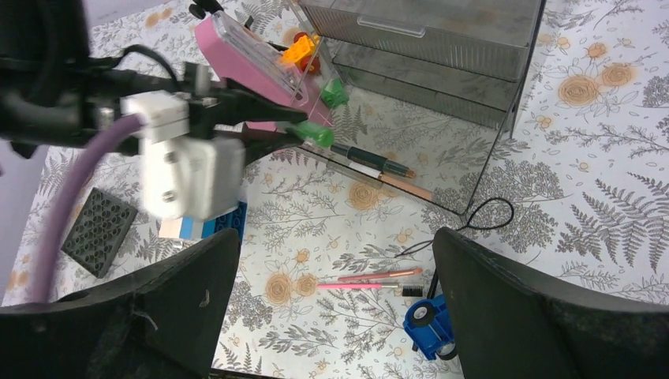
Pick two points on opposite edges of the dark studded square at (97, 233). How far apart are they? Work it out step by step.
Real size ≈ 13.0 cm
Endpoints: (81, 265), (116, 198)
Size in pixels = √((116 - 81)² + (265 - 198)²) = 76 px
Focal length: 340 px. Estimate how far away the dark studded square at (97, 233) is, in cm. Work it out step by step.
Distance = focal length × real size / size in pixels = 340 × 13.0 / 76 = 58.2 cm
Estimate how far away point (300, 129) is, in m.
0.306
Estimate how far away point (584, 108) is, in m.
0.386
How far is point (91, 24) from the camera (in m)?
0.827
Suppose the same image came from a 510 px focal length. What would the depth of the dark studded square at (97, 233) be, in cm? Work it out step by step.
Distance = focal length × real size / size in pixels = 510 × 13.0 / 76 = 87.2 cm
